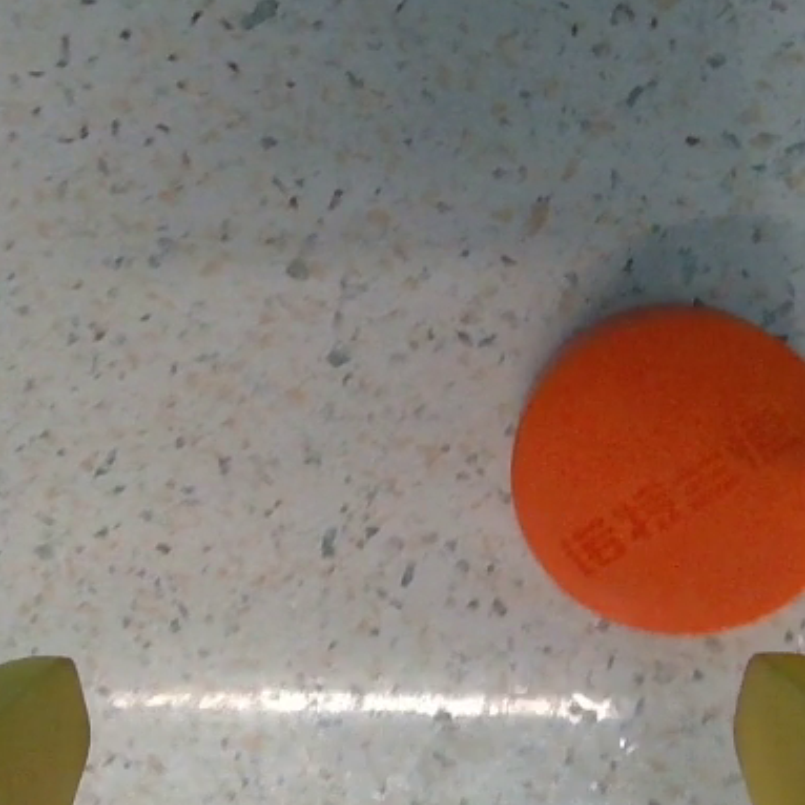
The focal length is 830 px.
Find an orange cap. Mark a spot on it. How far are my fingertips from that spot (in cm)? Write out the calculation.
Where the fingertips would meet: pixel (408, 696), depth ~ 9.3 cm
Orange cap: pixel (684, 469), depth ~ 12.4 cm
Forward = object depth - fingertip depth = 12.4 - 9.3 = 3.1 cm
Right of the fingertips ~ 4.2 cm
Down from the fingertips ~ -2.3 cm
Distance = sqrt(forward**2 + right**2 + down**2) = sqrt(3.1**2 + 4.2**2 + (-2.3)**2) = 5.7 cm
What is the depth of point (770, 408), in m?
0.120
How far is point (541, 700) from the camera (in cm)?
15.5
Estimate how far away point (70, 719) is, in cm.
9.0
